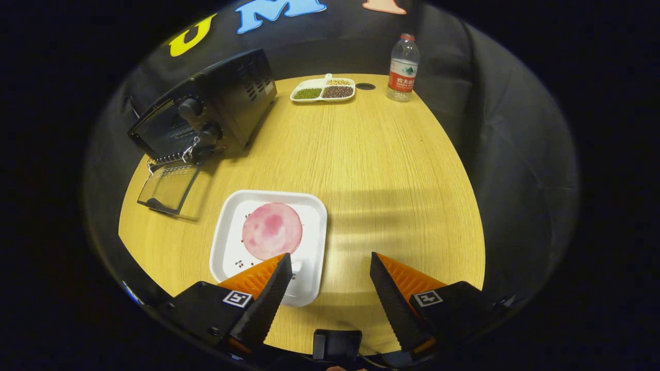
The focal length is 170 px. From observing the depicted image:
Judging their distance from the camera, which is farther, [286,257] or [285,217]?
[285,217]

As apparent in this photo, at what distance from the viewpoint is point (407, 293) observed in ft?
0.232

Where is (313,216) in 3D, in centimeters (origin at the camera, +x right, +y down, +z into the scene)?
(-2.4, 3.7, 18.1)

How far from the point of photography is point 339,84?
0.360m

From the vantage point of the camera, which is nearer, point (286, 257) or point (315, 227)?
point (286, 257)

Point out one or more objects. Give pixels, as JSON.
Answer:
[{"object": "blocky black mount", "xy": [201, 309]}, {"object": "small black box", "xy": [337, 343]}]

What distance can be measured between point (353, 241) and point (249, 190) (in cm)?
14.7

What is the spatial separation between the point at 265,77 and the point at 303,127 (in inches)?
7.14

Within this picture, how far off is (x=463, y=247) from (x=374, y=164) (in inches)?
6.66

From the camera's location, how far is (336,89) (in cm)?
33.3

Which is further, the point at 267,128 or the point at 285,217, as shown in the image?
the point at 267,128

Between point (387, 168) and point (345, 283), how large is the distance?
0.164 metres

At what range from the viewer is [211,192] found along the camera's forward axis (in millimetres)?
213

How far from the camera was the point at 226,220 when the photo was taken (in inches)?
7.08

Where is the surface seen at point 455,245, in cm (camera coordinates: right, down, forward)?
(13.7, 7.5, 14.0)

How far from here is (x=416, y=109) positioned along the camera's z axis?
293mm

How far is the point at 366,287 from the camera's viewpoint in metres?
0.134

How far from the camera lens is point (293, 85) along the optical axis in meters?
0.435
